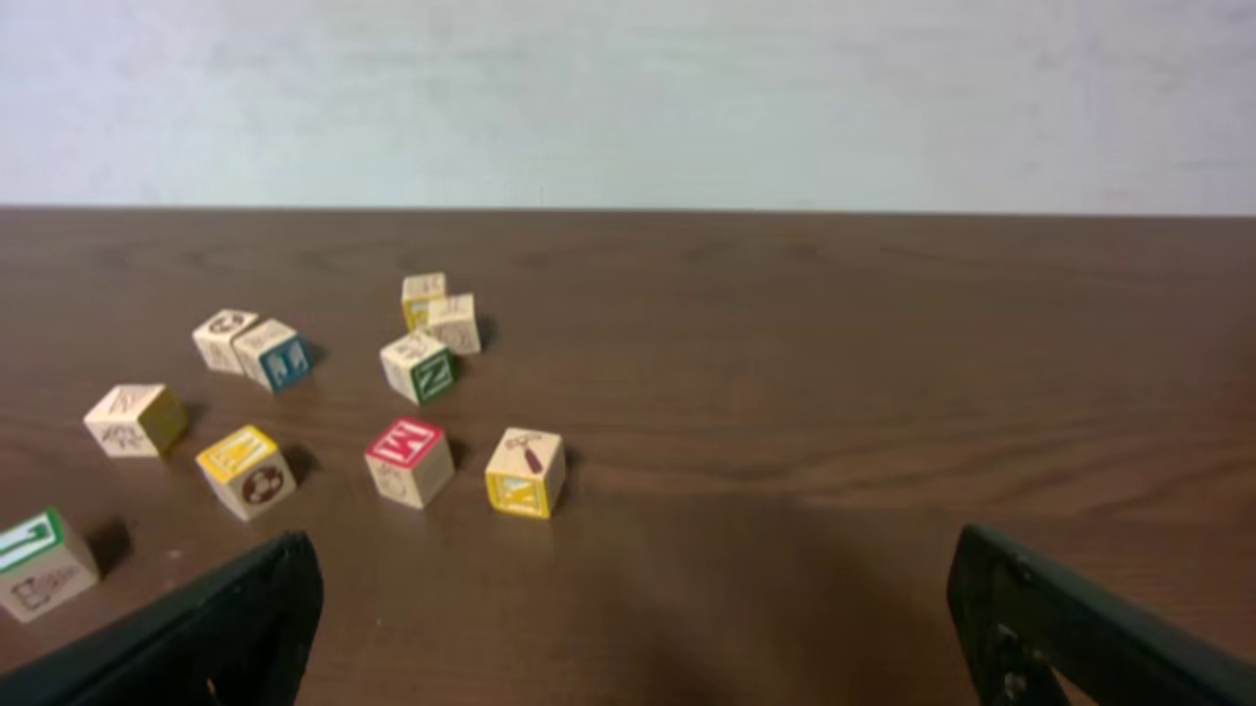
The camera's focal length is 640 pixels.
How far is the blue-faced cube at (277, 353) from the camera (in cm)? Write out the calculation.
Real size ≈ 3.8 cm
Edges: (244, 370), (302, 341)
Apparent size = √((302 − 244)² + (370 − 341)²) = 65 px
Distance from the camera = focal length × real size ÷ apparent size = 640 × 3.8 ÷ 65 = 37.4 cm
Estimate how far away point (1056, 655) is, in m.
0.073
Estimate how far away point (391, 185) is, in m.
0.597
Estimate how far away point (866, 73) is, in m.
0.493
